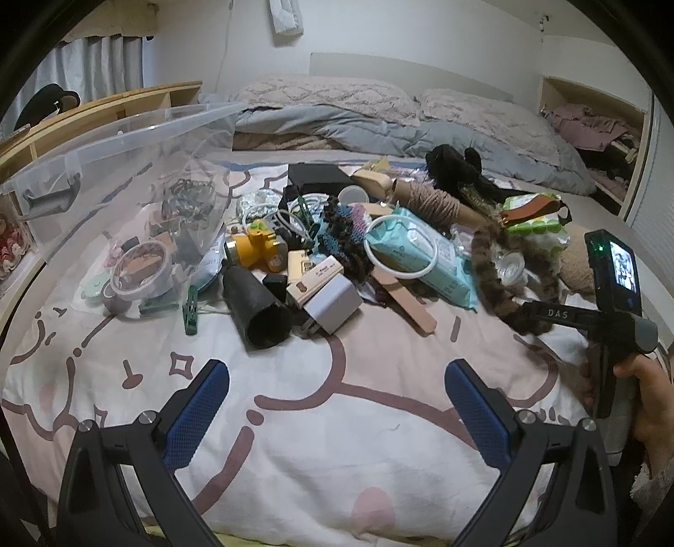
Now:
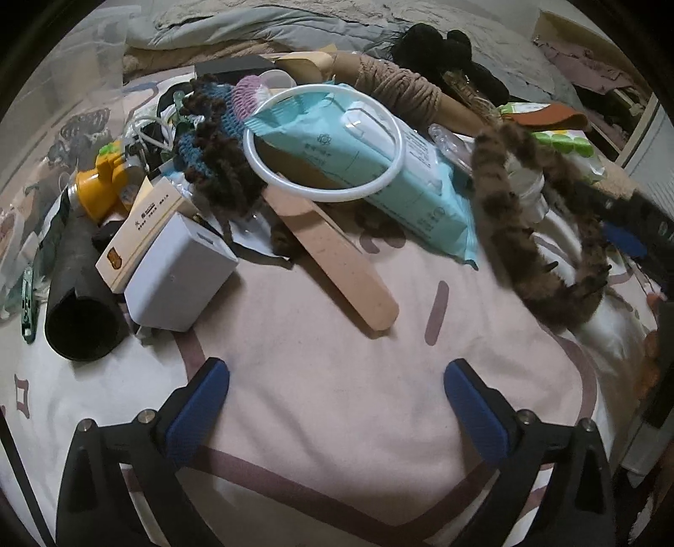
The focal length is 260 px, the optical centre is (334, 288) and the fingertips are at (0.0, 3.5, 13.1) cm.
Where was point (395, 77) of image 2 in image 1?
[432, 198]
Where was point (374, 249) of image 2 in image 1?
[423, 302]
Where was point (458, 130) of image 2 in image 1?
[470, 228]
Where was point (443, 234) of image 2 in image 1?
[457, 295]
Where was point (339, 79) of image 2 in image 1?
[400, 203]
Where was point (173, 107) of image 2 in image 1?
[296, 205]
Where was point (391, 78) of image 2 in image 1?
[429, 199]
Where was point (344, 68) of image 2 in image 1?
[402, 192]
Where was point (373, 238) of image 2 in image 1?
[422, 297]
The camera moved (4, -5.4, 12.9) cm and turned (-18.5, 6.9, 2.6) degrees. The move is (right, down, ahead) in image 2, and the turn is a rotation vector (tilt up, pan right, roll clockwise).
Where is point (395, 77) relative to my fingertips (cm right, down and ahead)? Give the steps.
Same point in image 1: (432, 198)
Lens distortion: too large to triangulate
Depth ≈ 16.8 cm
Right of the camera ≈ 5.4 cm
Down from the camera ≈ -18.7 cm
From the fingertips = (right, down, depth) − fingertips = (5.4, -18.7, 16.8) − (0.0, 3.5, 13.1) = (5.4, -22.2, 3.7) cm
Is that point where the fingertips would close? no
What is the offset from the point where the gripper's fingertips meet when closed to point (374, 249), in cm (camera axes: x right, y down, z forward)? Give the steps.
Same point in image 1: (423, 302)
Lens distortion: small
With the camera's turn undone = (423, 302) rotated by (18.5, -6.9, -2.6) degrees = (390, 214)
Parallax in y = 214 − 249 = -35 px
Pixels from centre = 214 − 288 = -74 px
Depth = (focal length × move down − pixels from centre × move ahead) / parallax = (260 × (-5.4) − (-74) × 12.9) / (-35) = (-1404 − (-954.6)) / (-35) = -449.4 / (-35) = 12.8 cm
Right of the camera = (x − centre x) × depth / focal length = (374 − 334) × 12.8 / 260 = 2.0 cm
Down from the camera = (y − centre y) × depth / focal length = (249 − 288) × 12.8 / 260 = -1.9 cm
From the fingertips = (right, down, depth) − fingertips = (2.0, -1.9, 12.8) − (0.0, 3.5, 13.1) = (2.0, -5.4, -0.3) cm
Is that point where the fingertips would close? no
